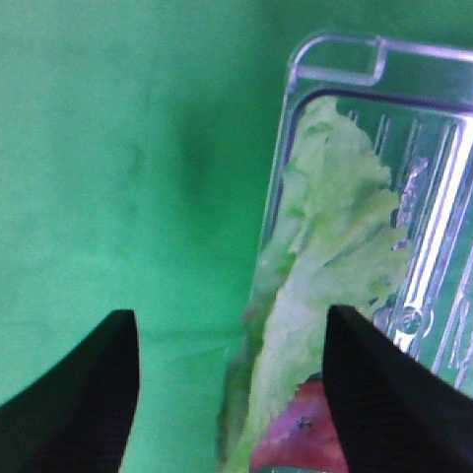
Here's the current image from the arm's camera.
> How far must the fingertips go to be at the lettuce @ (327, 255)?
around 2.4 inches
